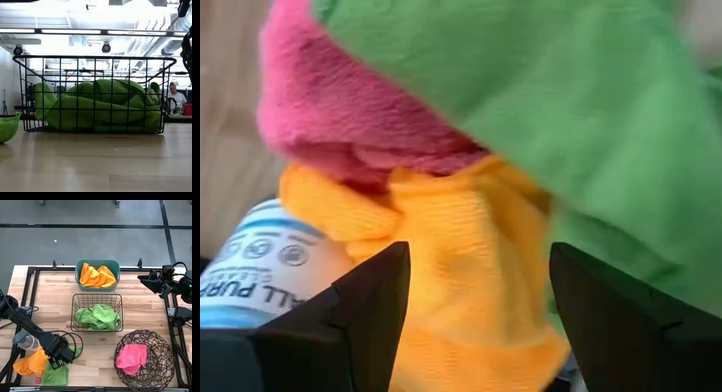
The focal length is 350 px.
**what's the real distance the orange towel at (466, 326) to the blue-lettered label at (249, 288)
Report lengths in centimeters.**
8.9 cm

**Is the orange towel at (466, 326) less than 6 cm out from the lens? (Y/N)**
N

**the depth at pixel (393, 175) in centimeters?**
13.4 cm

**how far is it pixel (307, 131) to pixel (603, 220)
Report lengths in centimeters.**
10.1 cm

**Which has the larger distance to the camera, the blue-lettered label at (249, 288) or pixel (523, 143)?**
the blue-lettered label at (249, 288)

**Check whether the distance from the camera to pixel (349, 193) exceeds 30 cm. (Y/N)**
N

